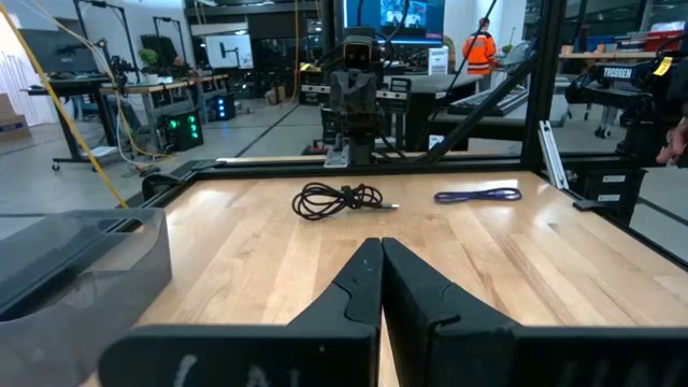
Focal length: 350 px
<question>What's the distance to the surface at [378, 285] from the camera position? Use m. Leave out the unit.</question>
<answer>0.074</answer>
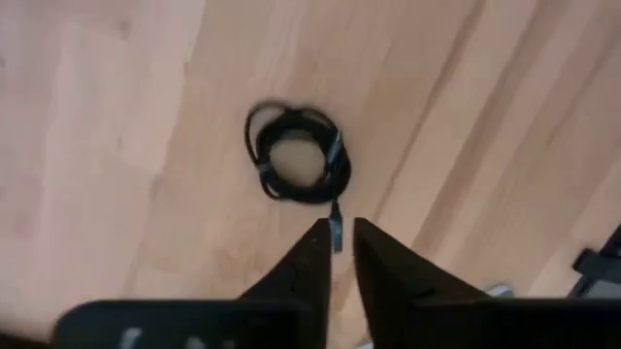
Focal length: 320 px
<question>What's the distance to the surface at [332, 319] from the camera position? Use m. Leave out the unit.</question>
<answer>0.319</answer>
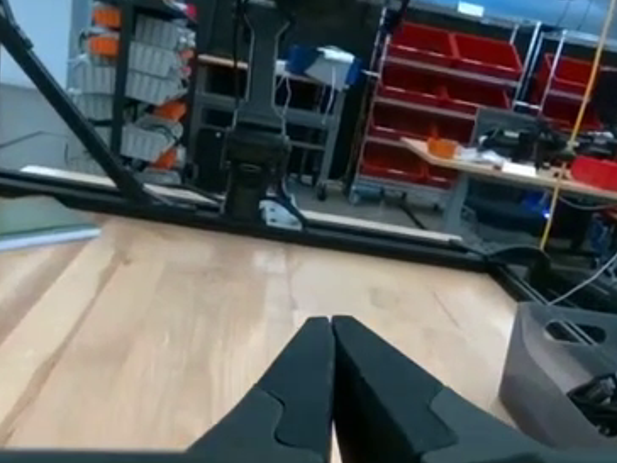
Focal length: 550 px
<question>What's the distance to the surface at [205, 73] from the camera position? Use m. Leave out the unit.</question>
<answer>4.037</answer>
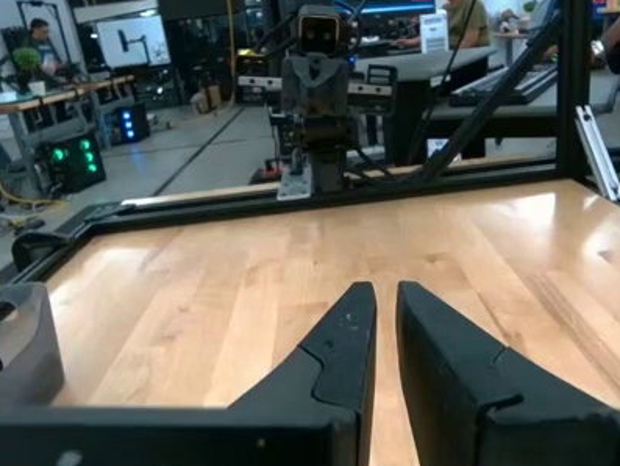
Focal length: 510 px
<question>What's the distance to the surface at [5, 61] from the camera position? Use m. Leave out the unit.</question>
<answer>4.713</answer>
